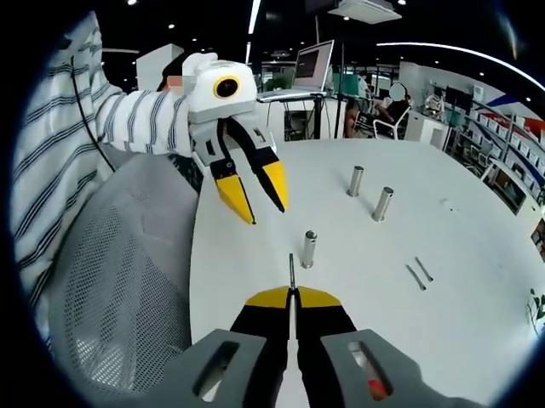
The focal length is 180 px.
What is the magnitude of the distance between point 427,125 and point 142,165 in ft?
12.385

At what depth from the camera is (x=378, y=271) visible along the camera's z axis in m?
0.221

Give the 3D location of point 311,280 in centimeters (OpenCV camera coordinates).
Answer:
(3.5, 9.4, 21.9)

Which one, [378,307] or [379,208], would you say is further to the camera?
[379,208]

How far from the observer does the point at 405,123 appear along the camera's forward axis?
2.632 meters

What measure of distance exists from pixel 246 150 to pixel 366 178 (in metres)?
0.336

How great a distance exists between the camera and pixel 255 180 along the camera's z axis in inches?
16.21

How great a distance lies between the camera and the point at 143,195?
0.232 m

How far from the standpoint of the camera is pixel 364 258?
0.789 feet

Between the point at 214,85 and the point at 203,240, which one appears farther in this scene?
the point at 203,240

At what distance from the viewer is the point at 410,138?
2.616m

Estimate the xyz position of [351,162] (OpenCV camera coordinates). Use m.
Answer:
(0.194, -0.130, 0.485)

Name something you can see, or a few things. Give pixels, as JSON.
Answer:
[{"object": "grey mesh chair", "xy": [119, 280]}]

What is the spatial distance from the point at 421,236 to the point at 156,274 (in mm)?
449

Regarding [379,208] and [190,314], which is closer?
[190,314]

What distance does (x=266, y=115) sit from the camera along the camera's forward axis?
179.3 cm

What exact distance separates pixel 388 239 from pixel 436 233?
13.1 centimetres

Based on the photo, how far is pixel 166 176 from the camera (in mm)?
298
